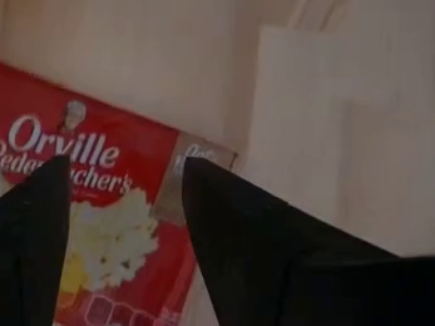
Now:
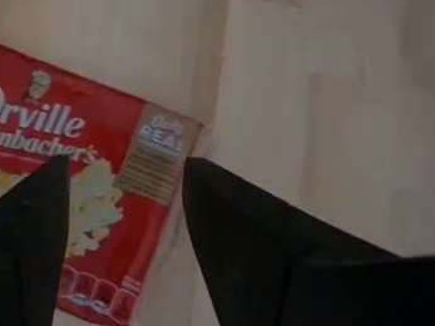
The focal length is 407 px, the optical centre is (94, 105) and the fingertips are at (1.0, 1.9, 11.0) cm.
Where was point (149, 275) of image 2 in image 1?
[186, 306]
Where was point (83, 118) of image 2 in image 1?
[118, 148]
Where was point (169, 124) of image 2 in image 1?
[204, 154]
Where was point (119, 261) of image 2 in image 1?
[156, 292]
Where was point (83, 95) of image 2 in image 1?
[118, 125]
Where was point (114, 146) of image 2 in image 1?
[149, 175]
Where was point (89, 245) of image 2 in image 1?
[125, 275]
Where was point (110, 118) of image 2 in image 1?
[145, 148]
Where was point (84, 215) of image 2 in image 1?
[120, 244]
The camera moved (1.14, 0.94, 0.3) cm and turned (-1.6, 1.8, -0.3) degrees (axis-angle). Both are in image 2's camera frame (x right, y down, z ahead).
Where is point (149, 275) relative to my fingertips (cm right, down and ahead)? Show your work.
Same point in image 1: (186, 306)
Lens distortion: small
Without the rotation = (186, 306) rotated by (1.6, -1.8, 0.3) degrees = (171, 291)
Disparity in x = 171 − 149 = 22 px
Pixels from centre = 171 − 94 = 77 px
Depth = (focal length × move right − pixels from centre × move ahead) / disparity = (407 × 1.14 − 77 × 0.3) / 22 = (463.98 − 23.1) / 22 = 440.88 / 22 = 20.0 cm
Right of the camera = (x − centre x) × depth / focal length = (149 − 94) × 20.0 / 407 = 2.7 cm
Down from the camera = (y − centre y) × depth / focal length = (275 − 105) × 20.0 / 407 = 8.4 cm
From the fingertips = (right, down, depth) − fingertips = (2.7, 8.4, 20.0) − (1.0, 1.9, 11.0) = (1.7, 6.5, 9.0) cm
Between the fingers? no
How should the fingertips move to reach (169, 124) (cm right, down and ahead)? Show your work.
Same point in image 1: (204, 154)
Lens distortion: small
Without the rotation = (204, 154) rotated by (1.6, -1.8, 0.3) degrees = (190, 143)
Disparity in x = 190 − 169 = 21 px
Pixels from centre = 190 − 94 = 96 px
Depth = (focal length × move right − pixels from centre × move ahead) / disparity = (407 × 1.14 − 96 × 0.3) / 21 = (463.98 − 28.8) / 21 = 435.18 / 21 = 20.7 cm
Right of the camera = (x − centre x) × depth / focal length = (169 − 94) × 20.7 / 407 = 3.8 cm
Down from the camera = (y − centre y) × depth / focal length = (124 − 105) × 20.7 / 407 = 1.0 cm
From the fingertips = (right, down, depth) − fingertips = (3.8, 1.0, 20.7) − (1.0, 1.9, 11.0) = (2.8, -0.9, 9.7) cm
Between the fingers? no
